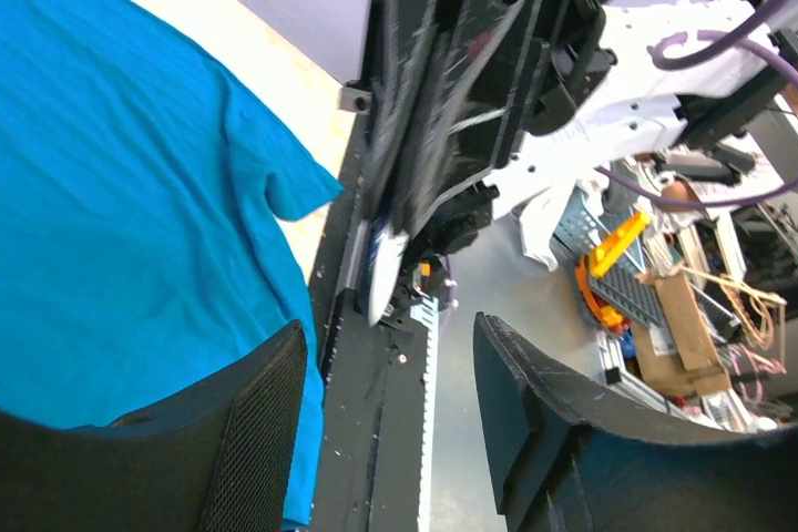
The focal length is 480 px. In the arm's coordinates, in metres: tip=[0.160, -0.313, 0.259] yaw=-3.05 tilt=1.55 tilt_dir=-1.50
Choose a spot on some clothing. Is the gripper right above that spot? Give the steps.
Clothing: pixel (112, 166)
Going straight down, the gripper lands at: (156, 484)
Error right in the image ≈ -0.104 m
Error up in the image ≈ 0.220 m
Image right, in the arm's axes = (cos(yaw), sin(yaw)) = (cos(-3.05), sin(-3.05)) = (-0.996, -0.091)
Image up, in the arm's axes = (-sin(yaw), cos(yaw)) = (0.091, -0.996)
Move = error right × image right + error up × image up = -0.104 × (-0.996, -0.091) + 0.220 × (0.091, -0.996) = (0.124, -0.210) m
Target = tip + move = (0.160, -0.313) + (0.124, -0.210) = (0.284, -0.523) m
Length of the move = √(0.124² + (-0.210)²) = 0.244 m
Lined up (within 0.02 m)? 0.244 ≥ 0.02, so no
